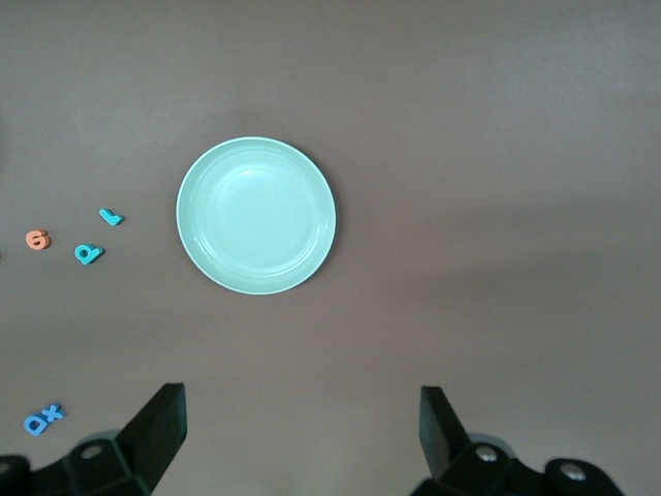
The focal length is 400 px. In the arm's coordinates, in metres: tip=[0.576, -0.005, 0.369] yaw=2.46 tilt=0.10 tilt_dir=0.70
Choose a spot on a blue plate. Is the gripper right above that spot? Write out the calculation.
Blue plate: at (255, 206)
Spot straight below the gripper: (326, 238)
Offset right in the image ~ -0.092 m
Offset up in the image ~ 0.040 m
Image right, in the arm's axes = (cos(yaw), sin(yaw)) = (cos(2.46), sin(2.46)) = (-0.777, 0.630)
Image up, in the arm's axes = (-sin(yaw), cos(yaw)) = (-0.630, -0.777)
Move = offset right * image right + offset up * image up = -0.092 * (-0.777, 0.630) + 0.040 * (-0.630, -0.777) = (0.046, -0.089) m
Target = tip + move = (0.576, -0.005) + (0.046, -0.089) = (0.622, -0.094) m
Distance to move = sqrt(0.046**2 + (-0.089)**2) = 0.100 m
Lined up (within 0.02 m)? 0.100 >= 0.02, so no
